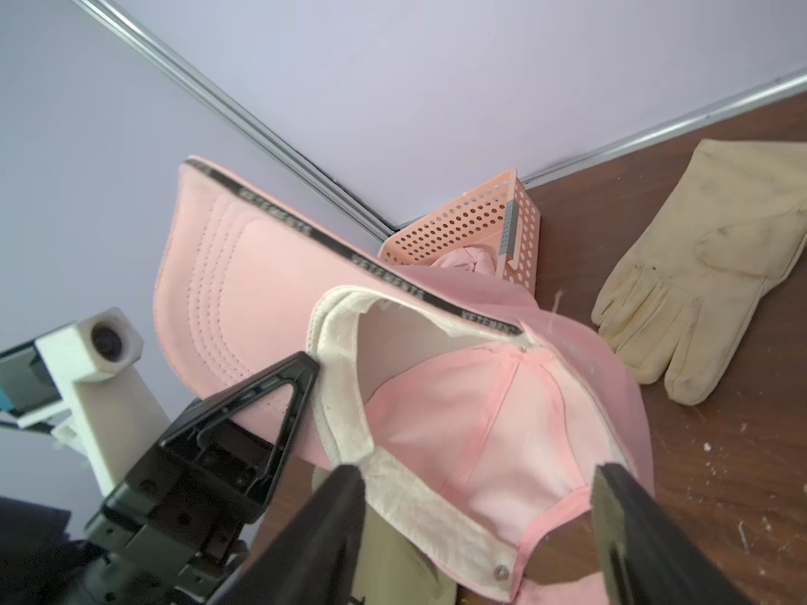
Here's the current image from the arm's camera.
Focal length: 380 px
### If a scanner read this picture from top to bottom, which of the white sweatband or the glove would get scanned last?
the white sweatband

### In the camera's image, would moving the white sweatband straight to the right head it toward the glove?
yes

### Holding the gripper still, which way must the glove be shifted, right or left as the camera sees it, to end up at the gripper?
left

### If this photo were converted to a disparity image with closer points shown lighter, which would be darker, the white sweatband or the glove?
the glove

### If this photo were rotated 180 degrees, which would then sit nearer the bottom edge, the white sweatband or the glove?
the glove

